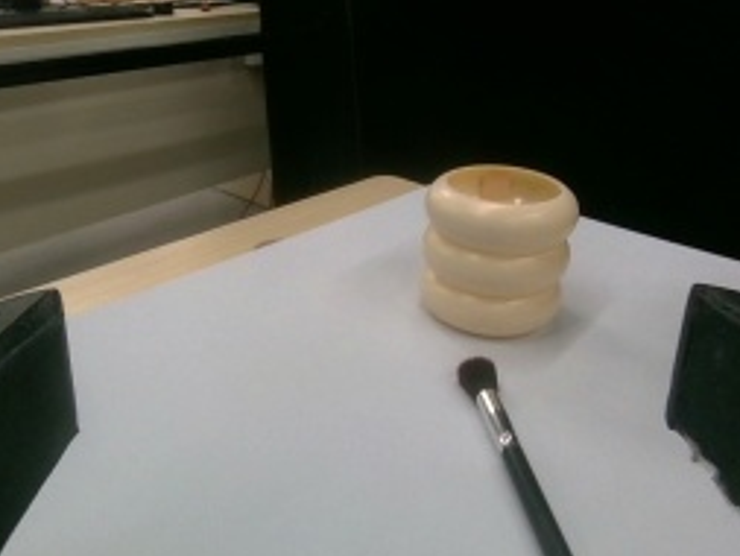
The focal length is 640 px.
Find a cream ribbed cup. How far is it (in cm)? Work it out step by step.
Pixel: (501, 209)
Opposite edges: (424, 245), (567, 255)
Span in pixels = sqrt((567 - 424)**2 + (255 - 245)**2) = 143 px
True span ~ 9.6 cm
Distance from the camera = focal length * true span / span in pixels = 640 * 9.6 / 143 = 43.0 cm
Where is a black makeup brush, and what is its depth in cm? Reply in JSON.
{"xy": [478, 373], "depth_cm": 38.6}
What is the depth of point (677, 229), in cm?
97.1
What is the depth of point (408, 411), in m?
0.376
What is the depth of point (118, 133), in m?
1.635
